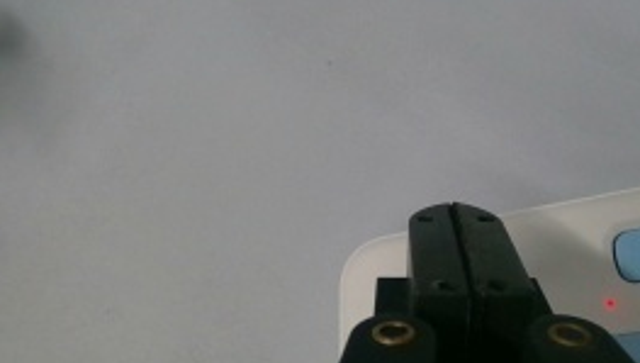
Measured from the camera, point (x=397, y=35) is 19.7 cm away.
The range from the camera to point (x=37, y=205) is 26.2 cm.
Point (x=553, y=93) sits 15.5 cm from the camera.
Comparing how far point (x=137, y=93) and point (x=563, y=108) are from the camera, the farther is point (x=137, y=93).
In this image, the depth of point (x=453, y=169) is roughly 16.2 cm.
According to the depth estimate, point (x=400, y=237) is 13.0 cm from the camera.
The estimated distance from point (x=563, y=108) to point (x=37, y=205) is 23.1 cm.
